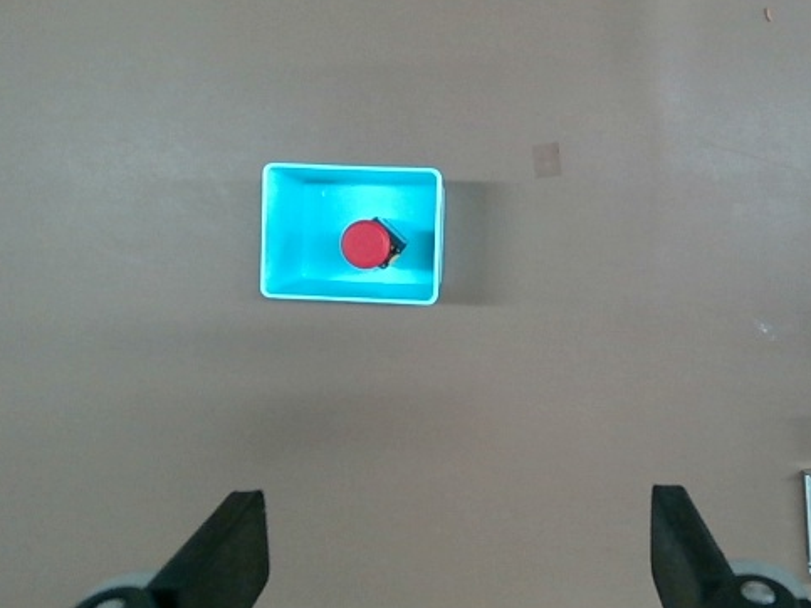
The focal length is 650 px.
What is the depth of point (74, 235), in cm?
59.0
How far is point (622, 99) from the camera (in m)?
0.567
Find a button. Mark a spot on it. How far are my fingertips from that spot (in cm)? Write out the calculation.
Where the fingertips would meet: pixel (463, 503), depth ≈ 16.4 cm
Button: pixel (365, 244), depth ≈ 50.2 cm
Ahead = object depth - fingertip depth = 50.2 - 16.4 = 33.8 cm
Right of the fingertips ≈ -9.7 cm
Down from the fingertips ≈ -7.2 cm
Distance = √(ahead² + right² + down²) = √(33.8² + (-9.7)² + (-7.2)²) = 35.9 cm
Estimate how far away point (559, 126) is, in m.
0.570
